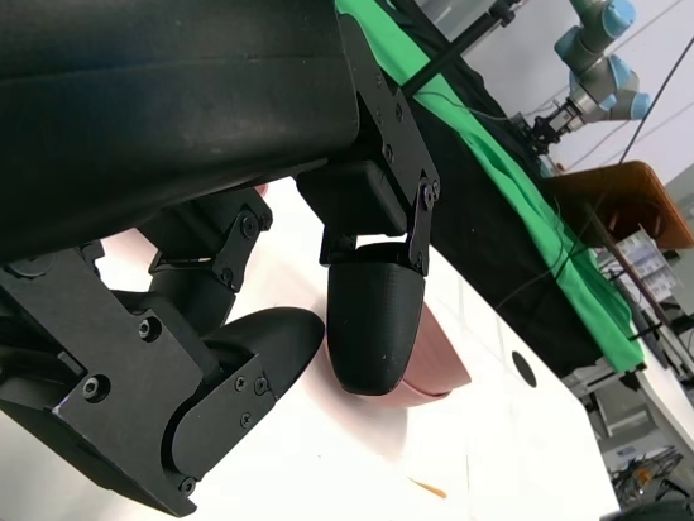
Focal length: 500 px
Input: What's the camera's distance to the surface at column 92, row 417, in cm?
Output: about 7.7 cm
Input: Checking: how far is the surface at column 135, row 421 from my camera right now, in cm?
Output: about 8.4 cm
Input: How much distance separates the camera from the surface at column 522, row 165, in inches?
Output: about 48.7 in
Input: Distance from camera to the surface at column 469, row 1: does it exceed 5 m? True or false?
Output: false
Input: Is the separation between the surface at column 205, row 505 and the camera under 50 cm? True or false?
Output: true
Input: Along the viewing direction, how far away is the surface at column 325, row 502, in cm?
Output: about 29.0 cm
